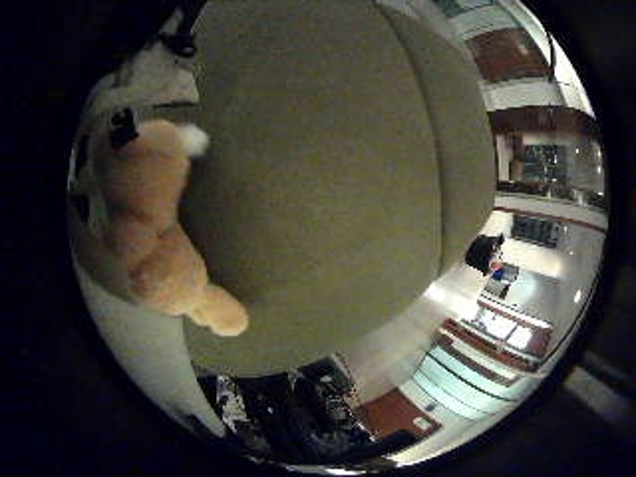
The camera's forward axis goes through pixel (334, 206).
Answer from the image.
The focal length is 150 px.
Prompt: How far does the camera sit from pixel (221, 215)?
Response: ~11.0 centimeters

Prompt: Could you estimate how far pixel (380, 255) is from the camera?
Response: ~19.2 centimeters

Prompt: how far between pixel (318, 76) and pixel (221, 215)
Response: ~17.2 centimeters

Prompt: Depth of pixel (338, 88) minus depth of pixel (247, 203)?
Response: ~2.3 centimeters

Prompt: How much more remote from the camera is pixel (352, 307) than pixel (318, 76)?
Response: ~5.5 centimeters

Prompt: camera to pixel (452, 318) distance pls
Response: ~159.2 centimeters

